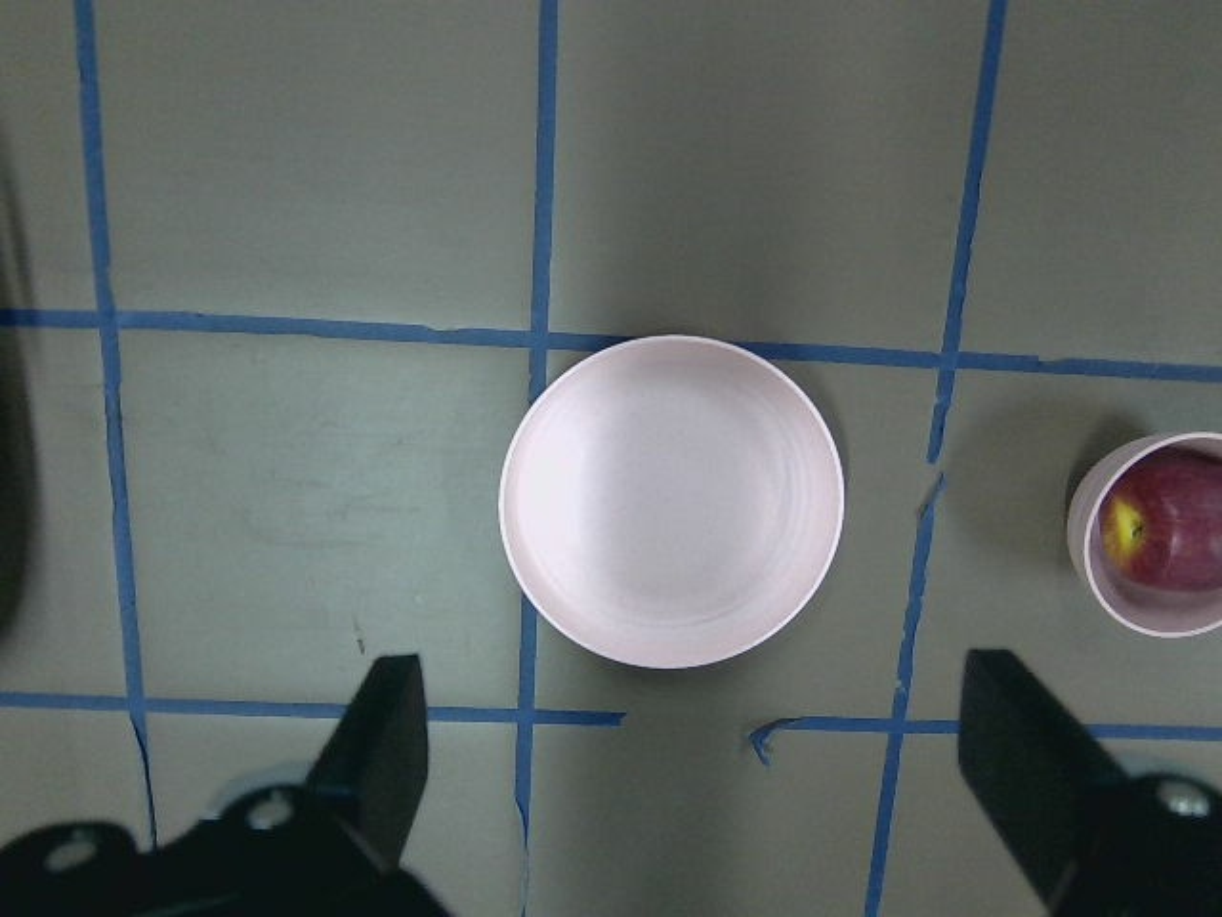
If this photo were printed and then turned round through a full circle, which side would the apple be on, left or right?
Right
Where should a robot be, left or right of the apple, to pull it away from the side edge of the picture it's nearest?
Left
